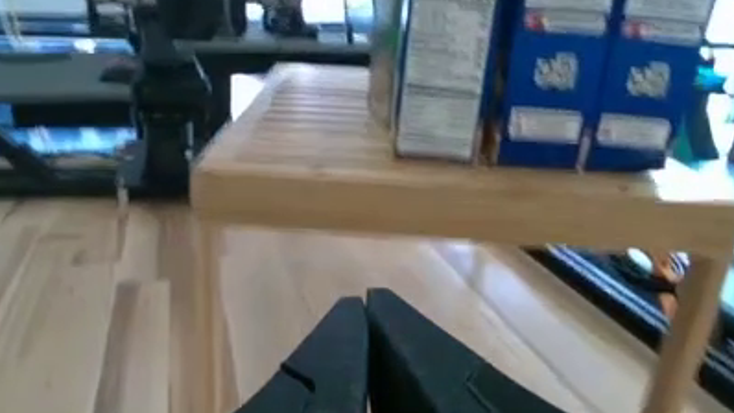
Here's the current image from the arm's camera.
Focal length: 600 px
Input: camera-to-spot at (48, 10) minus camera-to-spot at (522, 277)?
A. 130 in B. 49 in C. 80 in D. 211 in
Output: C
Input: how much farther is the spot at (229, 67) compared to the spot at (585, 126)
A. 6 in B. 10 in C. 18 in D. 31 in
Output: D
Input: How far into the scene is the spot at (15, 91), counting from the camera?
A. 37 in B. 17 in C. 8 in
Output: A
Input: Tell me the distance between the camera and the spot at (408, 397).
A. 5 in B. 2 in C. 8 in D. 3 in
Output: D
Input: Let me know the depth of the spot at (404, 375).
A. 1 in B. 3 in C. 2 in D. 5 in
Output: B
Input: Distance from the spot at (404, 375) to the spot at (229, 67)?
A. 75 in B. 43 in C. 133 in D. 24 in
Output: B
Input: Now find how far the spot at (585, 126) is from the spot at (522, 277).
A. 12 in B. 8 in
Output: A
